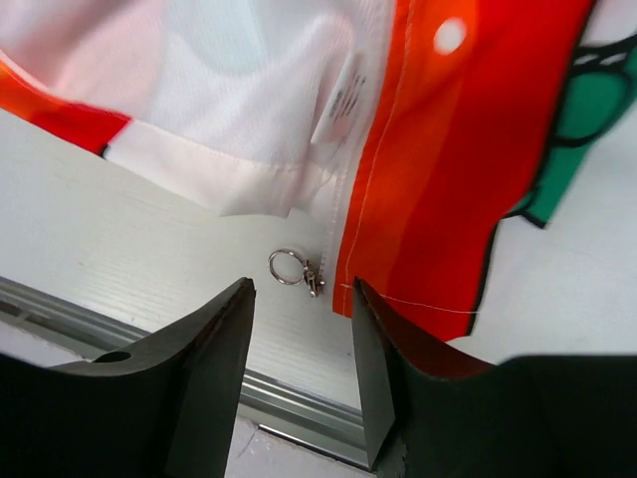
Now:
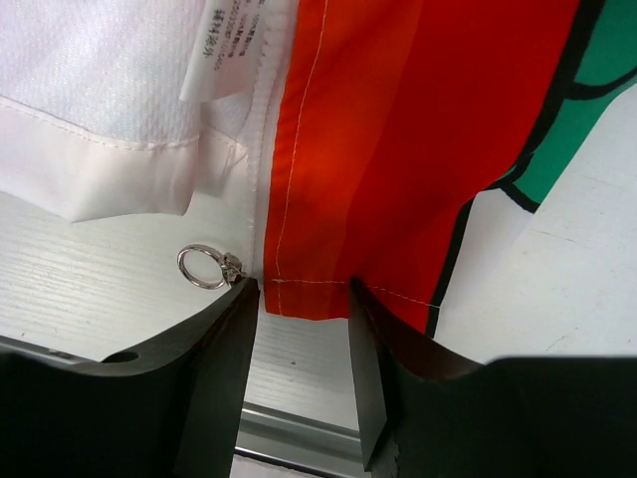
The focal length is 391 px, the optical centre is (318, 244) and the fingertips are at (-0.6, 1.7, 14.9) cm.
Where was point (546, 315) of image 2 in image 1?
[562, 317]
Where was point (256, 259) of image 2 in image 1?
[331, 265]
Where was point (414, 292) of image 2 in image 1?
[454, 302]
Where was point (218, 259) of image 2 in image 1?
[302, 261]
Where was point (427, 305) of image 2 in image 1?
[465, 309]
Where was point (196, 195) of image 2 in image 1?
[292, 208]
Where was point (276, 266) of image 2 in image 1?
[345, 273]
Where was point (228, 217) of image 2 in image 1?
[313, 229]
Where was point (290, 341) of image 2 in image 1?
[348, 334]
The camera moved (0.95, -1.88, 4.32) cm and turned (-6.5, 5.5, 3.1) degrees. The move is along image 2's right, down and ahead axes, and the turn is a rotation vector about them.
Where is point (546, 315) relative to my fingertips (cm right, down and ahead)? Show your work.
Match in image 1: (562, 317)
Lens distortion: small
Without the rotation = (562, 317) rotated by (6.5, -5.5, -3.1) degrees = (512, 258)
Disparity in y = 258 - 315 = -57 px
Pixels from centre = 258 - 244 = 14 px
Depth = (focal length * move down - pixels from centre * move ahead) / disparity = (391 * (-1.88) - 14 * 4.32) / (-57) = (-735.08 - 60.48) / (-57) = -795.56 / (-57) = 14.0 cm
Right of the camera = (x - centre x) * depth / focal length = (546 - 318) * 14.0 / 391 = 8.2 cm
Down from the camera = (y - centre y) * depth / focal length = (315 - 244) * 14.0 / 391 = 2.5 cm
From the fingertips = (right, down, depth) - fingertips = (8.2, 2.5, 14.0) - (-0.6, 1.7, 14.9) = (8.8, 0.8, -0.9) cm
Would closing now pinch that exact spot? no
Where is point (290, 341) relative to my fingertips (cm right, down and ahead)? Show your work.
Match in image 1: (348, 334)
Lens distortion: small
Without the rotation = (348, 334) rotated by (6.5, -5.5, -3.1) degrees = (314, 287)
Disparity in y = 287 - 341 = -54 px
Pixels from centre = 287 - 244 = 43 px
Depth = (focal length * move down - pixels from centre * move ahead) / disparity = (391 * (-1.88) - 43 * 4.32) / (-54) = (-735.08 - 185.76) / (-54) = -920.84 / (-54) = 17.1 cm
Right of the camera = (x - centre x) * depth / focal length = (290 - 318) * 17.1 / 391 = -1.2 cm
Down from the camera = (y - centre y) * depth / focal length = (341 - 244) * 17.1 / 391 = 4.2 cm
From the fingertips = (right, down, depth) - fingertips = (-1.2, 4.2, 17.1) - (-0.6, 1.7, 14.9) = (-0.6, 2.5, 2.2) cm
Would closing now pinch that exact spot? no
